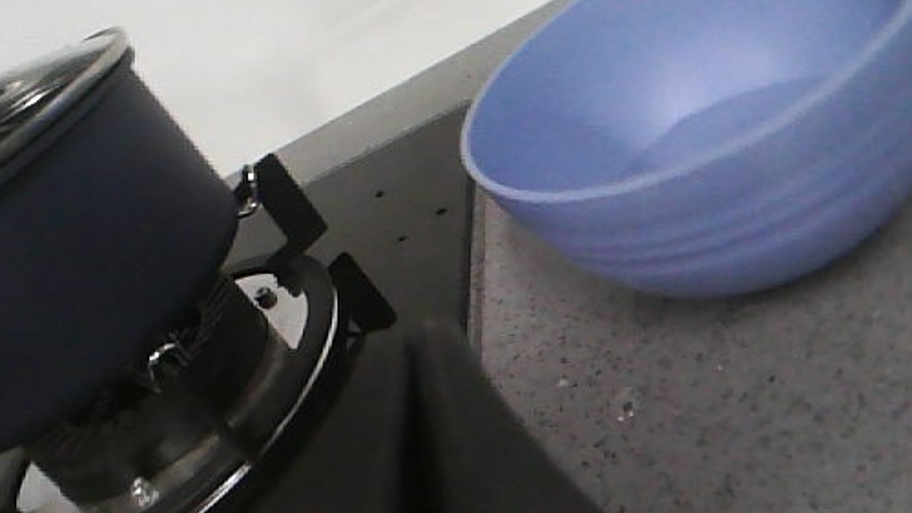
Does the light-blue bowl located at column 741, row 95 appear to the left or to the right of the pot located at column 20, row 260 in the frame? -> Right.
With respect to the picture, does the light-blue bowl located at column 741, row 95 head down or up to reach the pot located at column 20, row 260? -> Down.
